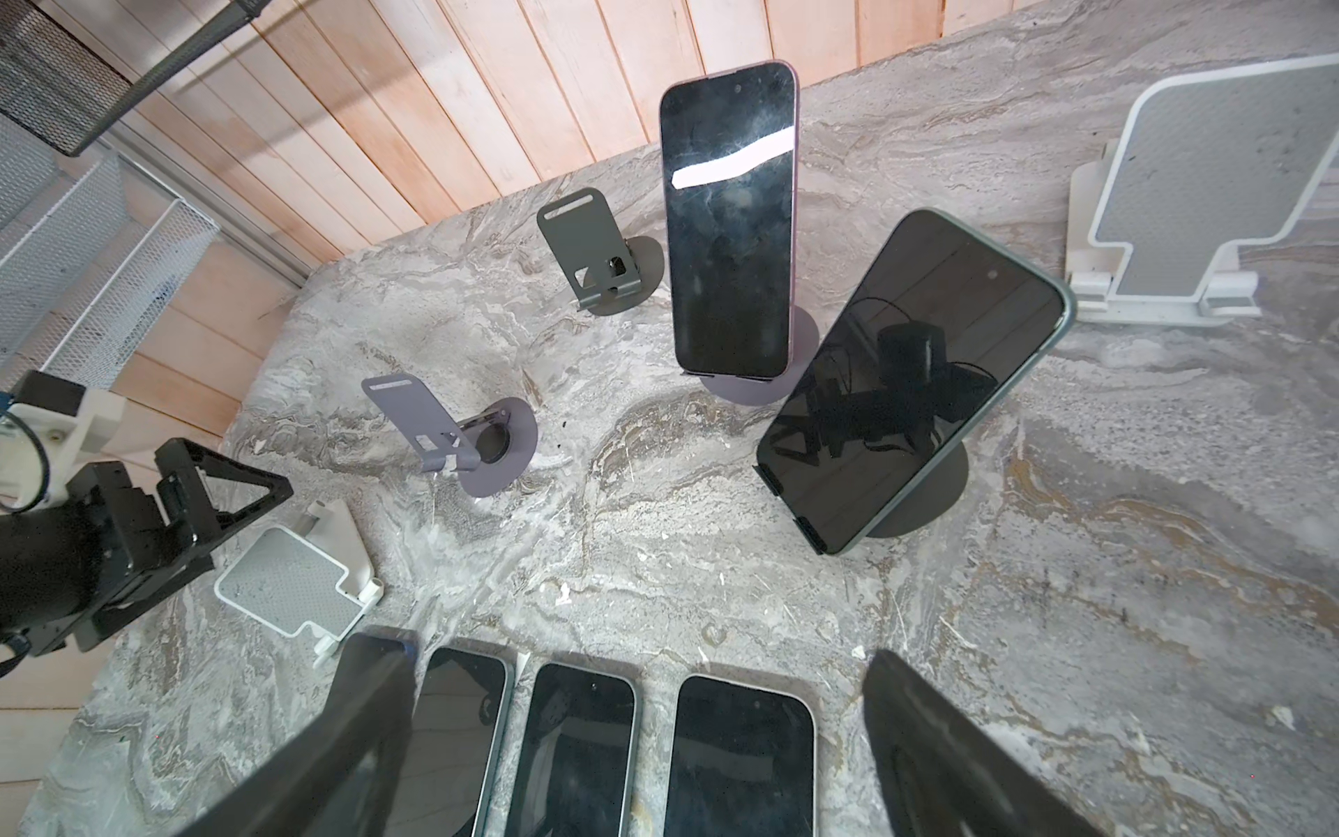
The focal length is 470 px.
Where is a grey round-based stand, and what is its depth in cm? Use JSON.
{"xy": [932, 498], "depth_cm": 24.9}
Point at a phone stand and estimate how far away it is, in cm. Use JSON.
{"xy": [509, 443], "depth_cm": 39.7}
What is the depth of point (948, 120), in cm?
35.6
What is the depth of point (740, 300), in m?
0.263
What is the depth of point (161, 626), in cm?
49.6
